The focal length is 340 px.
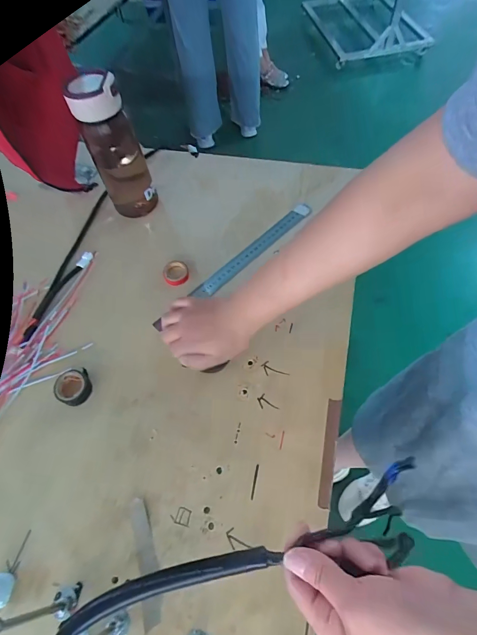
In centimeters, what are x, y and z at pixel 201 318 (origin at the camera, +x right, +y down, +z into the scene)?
(-4.5, 0.1, 41.0)

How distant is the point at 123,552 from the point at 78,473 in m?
0.10

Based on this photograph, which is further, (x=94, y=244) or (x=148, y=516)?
(x=94, y=244)

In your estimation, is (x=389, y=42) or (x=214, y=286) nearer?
(x=214, y=286)

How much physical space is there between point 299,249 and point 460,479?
403mm

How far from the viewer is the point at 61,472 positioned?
1.306ft

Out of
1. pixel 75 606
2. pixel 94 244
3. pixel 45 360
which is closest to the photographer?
pixel 75 606

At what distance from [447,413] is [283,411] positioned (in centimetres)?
24.0

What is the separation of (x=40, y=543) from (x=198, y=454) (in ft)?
0.61

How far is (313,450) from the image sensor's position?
39.0 cm

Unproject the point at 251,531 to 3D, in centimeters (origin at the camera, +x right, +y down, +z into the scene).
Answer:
(1.3, 22.4, 35.7)

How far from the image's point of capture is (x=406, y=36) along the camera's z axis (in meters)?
2.09

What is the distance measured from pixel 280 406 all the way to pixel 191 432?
0.370 feet

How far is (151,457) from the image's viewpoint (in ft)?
1.31

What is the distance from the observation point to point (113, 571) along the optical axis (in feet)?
1.14

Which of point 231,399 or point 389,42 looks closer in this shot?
point 231,399

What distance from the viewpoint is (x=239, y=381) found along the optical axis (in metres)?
0.44

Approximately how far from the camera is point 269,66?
2075mm

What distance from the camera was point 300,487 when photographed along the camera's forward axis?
1.227 feet

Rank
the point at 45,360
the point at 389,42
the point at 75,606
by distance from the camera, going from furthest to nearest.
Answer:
the point at 389,42, the point at 45,360, the point at 75,606

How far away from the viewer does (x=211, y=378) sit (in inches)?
17.42

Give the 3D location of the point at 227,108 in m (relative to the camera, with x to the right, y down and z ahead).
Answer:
(-0.062, -1.169, 1.910)

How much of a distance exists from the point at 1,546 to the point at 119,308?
1.023 feet
